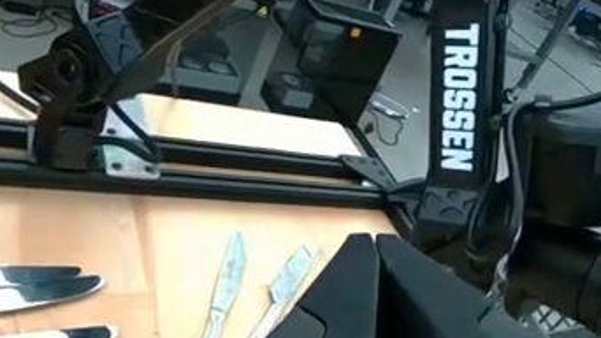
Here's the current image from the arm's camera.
Is pixel (211,36) more distant from the camera than 110 cm? Answer yes or no. Yes
I need the actual distance from pixel (60,20) to pixel (90,256), not the on-screen one. 231 cm
Estimate the distance between the camera and pixel (60,20). 249 cm
